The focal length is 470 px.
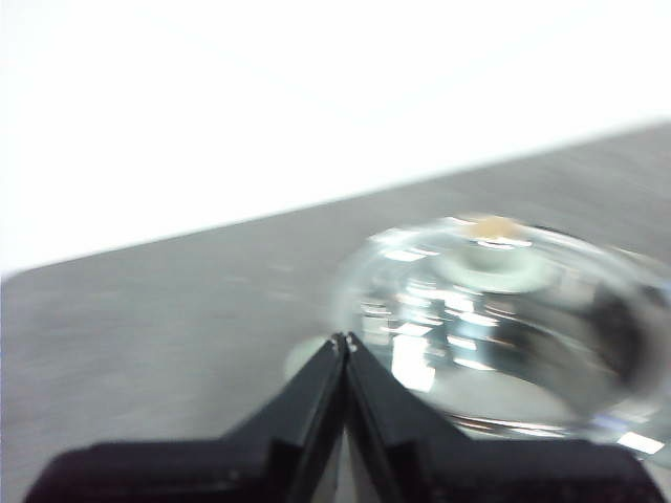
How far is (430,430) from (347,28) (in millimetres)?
789

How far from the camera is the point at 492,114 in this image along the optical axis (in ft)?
3.10

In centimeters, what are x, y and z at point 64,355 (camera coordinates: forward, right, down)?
(54.8, -31.9, 11.9)

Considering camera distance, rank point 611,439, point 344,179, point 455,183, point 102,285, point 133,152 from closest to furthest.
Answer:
point 611,439 < point 102,285 < point 133,152 < point 455,183 < point 344,179

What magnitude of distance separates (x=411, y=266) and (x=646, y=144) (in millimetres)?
712

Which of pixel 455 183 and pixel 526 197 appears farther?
pixel 455 183

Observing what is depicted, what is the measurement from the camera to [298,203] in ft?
2.73

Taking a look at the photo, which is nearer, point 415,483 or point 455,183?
point 415,483

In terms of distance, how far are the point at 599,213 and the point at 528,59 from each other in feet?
1.25

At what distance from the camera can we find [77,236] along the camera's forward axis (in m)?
0.78

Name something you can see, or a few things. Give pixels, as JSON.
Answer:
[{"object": "lid", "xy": [493, 326]}]

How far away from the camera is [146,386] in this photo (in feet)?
1.61

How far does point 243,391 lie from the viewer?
47.0cm

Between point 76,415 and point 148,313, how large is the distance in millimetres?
158

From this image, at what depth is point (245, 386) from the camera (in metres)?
0.48

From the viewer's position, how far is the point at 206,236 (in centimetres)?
76.3

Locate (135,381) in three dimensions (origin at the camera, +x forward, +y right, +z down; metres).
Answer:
(0.497, -0.216, 0.135)

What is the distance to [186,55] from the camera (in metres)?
0.70
